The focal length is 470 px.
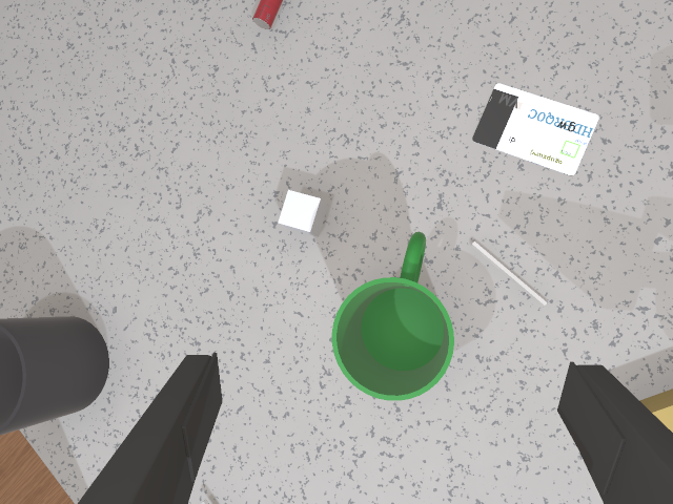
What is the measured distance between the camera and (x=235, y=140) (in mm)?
442

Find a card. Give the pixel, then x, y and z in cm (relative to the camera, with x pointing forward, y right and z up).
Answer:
[535,128], at (39.0, 16.4, 10.1)

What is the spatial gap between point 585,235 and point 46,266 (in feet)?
1.609

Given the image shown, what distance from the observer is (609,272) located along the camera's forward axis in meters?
0.368

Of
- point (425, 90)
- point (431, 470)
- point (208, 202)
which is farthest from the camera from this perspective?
point (208, 202)

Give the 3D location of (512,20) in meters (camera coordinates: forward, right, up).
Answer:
(0.404, 0.150, 0.197)

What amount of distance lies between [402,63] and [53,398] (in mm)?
404

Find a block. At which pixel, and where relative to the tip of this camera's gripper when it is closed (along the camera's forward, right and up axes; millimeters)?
[303,213], offset (289, -39, 59)

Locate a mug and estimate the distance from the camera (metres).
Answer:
(394,333), 0.391 metres

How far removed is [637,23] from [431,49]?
164 millimetres

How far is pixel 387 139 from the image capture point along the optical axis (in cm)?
41.4

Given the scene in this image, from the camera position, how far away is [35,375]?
0.359 m

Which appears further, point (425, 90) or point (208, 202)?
point (208, 202)

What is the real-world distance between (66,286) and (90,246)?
45mm

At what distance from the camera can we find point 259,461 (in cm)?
40.5

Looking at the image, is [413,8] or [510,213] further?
[413,8]

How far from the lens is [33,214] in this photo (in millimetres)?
476

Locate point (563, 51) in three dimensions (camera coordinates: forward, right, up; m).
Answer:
(0.393, 0.188, 0.166)

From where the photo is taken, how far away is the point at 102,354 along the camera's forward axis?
1.428 feet

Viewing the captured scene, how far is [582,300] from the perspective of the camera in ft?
1.213
